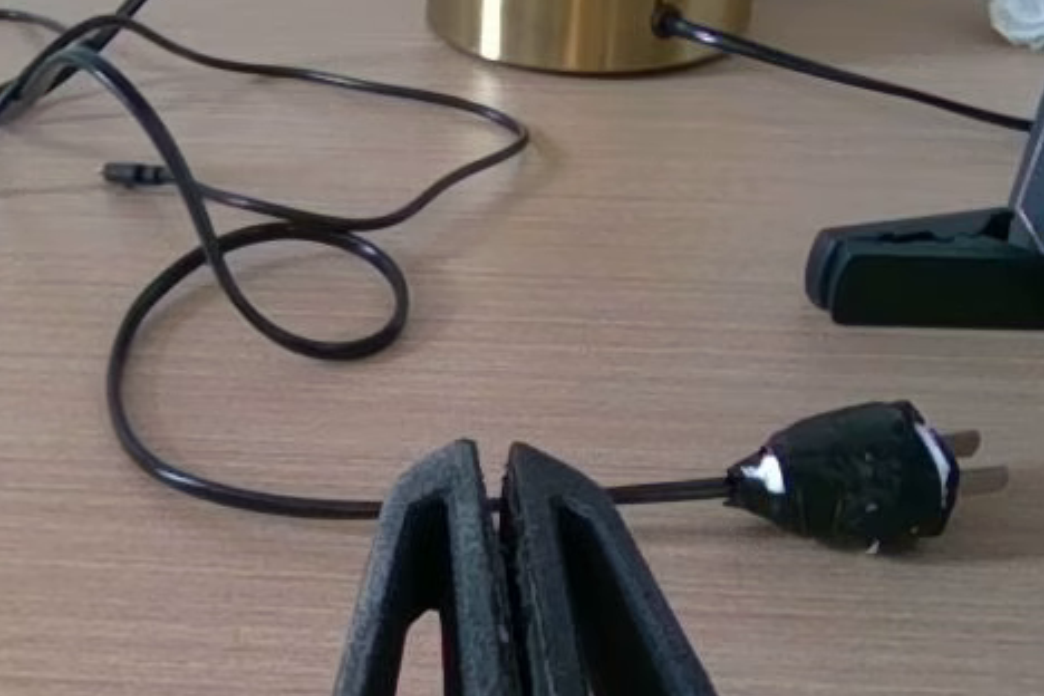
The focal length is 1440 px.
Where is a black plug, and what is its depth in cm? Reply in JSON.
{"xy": [857, 482], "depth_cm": 29.1}
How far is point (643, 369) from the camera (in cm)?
35.3
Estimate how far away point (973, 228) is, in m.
0.366
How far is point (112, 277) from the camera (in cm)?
38.7
